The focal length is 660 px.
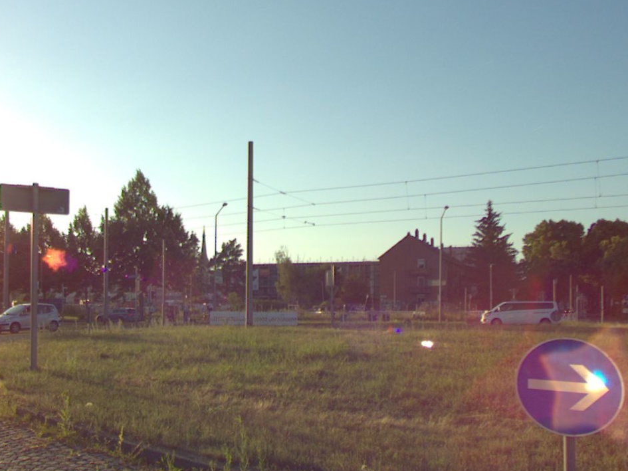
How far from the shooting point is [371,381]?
931 centimetres

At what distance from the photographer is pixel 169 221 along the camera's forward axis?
67.0m

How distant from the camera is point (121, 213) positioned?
2602 inches

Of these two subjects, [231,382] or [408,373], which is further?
[408,373]

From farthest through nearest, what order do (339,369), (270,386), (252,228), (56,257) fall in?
(56,257) → (252,228) → (339,369) → (270,386)

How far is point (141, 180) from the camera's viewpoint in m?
67.4

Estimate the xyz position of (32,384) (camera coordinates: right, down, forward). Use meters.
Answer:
(-3.94, 2.03, 8.73)

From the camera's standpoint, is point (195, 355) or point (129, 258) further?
point (129, 258)

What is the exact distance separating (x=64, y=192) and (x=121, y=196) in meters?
58.0

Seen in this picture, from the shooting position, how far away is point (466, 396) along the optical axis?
7.84 meters

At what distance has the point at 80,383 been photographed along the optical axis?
850cm

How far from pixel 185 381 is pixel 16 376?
2.93 metres

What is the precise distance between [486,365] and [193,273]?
198 feet

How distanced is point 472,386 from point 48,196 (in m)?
7.40

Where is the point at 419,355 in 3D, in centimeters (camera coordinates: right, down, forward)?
(202, 230, 1361)

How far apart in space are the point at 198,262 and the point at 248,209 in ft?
124

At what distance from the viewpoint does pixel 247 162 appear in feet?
101

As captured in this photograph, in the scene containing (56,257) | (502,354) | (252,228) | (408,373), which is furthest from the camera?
(56,257)

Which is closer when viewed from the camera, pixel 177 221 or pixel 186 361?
pixel 186 361

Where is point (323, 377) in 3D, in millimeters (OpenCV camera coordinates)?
(121, 1982, 9648)

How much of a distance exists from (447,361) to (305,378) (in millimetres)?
3985

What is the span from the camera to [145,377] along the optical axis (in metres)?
9.85

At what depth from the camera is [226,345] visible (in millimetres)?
15756
